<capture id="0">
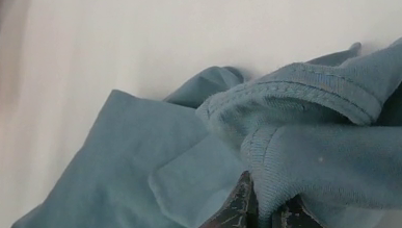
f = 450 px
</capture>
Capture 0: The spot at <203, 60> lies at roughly 401 millimetres from the camera.
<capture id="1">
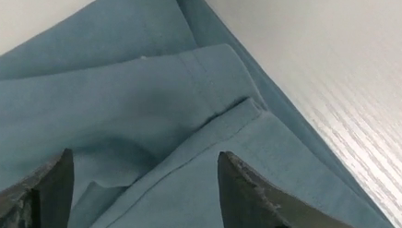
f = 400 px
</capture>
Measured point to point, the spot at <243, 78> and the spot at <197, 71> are 21 millimetres apart.
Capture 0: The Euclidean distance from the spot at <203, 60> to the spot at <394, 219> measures 211 millimetres.
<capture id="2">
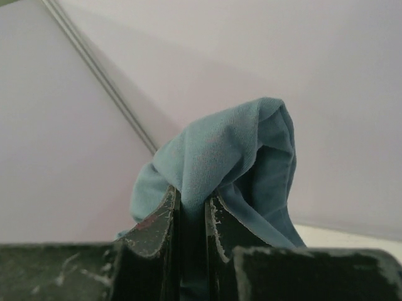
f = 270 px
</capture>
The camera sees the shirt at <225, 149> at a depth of 121 millimetres.
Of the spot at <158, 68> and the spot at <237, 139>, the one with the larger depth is the spot at <158, 68>.
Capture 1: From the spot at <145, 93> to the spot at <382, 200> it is 130 millimetres.
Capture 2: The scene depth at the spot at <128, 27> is 726 millimetres.
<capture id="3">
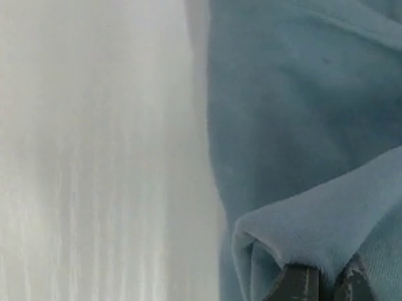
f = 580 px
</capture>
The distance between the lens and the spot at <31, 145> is 189 millimetres.
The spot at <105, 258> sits 195 millimetres from the camera.
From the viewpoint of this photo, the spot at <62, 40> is 188 millimetres away.
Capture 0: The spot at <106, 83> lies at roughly 472 millimetres from the camera.
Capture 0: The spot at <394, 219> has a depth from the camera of 266 millimetres.
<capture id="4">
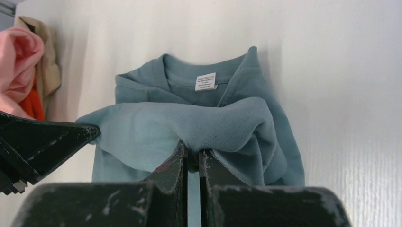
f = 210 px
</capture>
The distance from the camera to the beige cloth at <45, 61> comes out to 400 millimetres.
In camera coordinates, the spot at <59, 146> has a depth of 229 millimetres.
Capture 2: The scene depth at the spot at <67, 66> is 867 millimetres.
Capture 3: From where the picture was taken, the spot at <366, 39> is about 194 millimetres away.
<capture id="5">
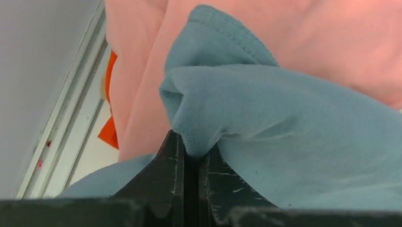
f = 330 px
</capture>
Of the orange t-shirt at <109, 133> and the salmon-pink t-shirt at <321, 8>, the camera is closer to the salmon-pink t-shirt.
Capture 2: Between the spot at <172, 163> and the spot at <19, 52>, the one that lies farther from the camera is the spot at <19, 52>.
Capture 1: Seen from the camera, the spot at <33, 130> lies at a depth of 206 millimetres.
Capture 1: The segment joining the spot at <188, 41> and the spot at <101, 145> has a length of 75 millimetres.
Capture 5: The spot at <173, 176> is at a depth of 94 millimetres.
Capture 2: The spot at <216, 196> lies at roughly 120 millimetres from the camera.
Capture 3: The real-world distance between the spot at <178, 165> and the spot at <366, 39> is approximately 76 millimetres.
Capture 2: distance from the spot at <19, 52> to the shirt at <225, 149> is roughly 904 millimetres
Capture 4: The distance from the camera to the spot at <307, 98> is 209 millimetres.
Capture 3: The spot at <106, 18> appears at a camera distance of 189 millimetres.
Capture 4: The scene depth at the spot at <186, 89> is 266 millimetres.
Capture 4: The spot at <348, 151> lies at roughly 189 millimetres from the camera.
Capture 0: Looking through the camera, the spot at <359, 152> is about 124 millimetres away.
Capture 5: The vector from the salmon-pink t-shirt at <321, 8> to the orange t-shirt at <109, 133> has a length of 233 millimetres.
